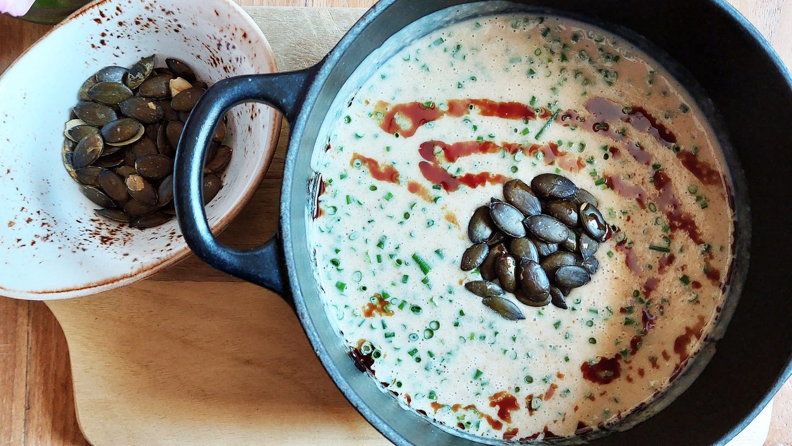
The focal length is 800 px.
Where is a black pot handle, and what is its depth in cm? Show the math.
Pixel: (192, 173)
Endpoints: (223, 270), (240, 76)
Size in the image = sqrt((240 - 223)^2 + (270 - 76)^2) = 195 px
Physical size ≈ 5.4 cm
Depth = focal length * physical size / size in the image = 800 * 5.4 / 195 = 22.2 cm
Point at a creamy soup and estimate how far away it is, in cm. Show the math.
Pixel: (464, 164)
Endpoints: (394, 56), (651, 399)
Size in the image = sqrt((651 - 394)^2 + (399 - 56)^2) = 429 px
Physical size ≈ 14.6 cm
Depth = focal length * physical size / size in the image = 800 * 14.6 / 429 = 27.2 cm
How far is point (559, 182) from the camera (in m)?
0.267
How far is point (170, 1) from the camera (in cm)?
26.6
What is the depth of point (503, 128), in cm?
27.2
